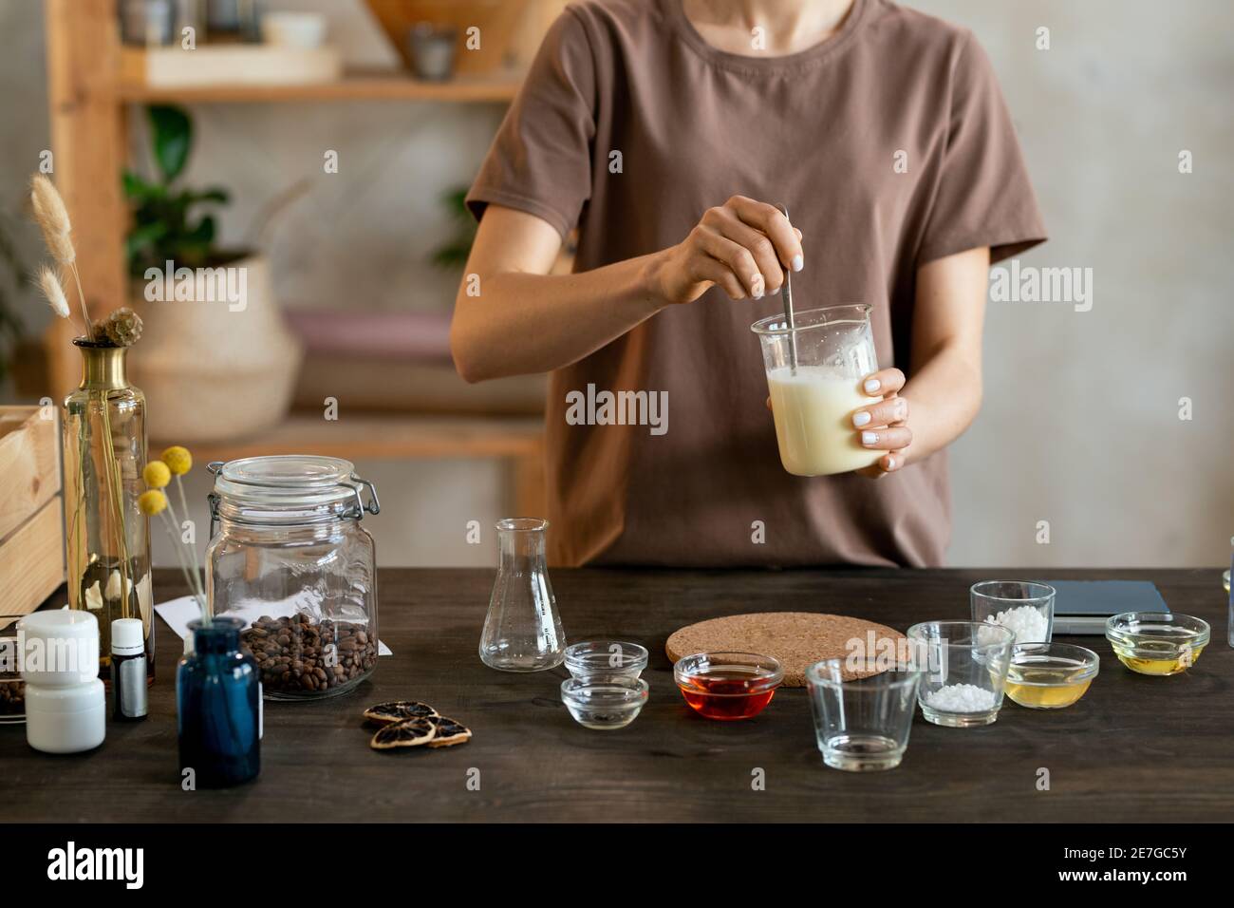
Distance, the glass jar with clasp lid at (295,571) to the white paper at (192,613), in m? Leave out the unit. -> 0.221
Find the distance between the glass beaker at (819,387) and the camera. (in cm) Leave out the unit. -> 162.0
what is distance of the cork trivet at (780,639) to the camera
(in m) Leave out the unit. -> 1.593
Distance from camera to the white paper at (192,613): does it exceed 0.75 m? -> yes
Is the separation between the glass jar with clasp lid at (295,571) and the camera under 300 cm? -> yes
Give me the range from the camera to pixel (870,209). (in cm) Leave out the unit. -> 185.6
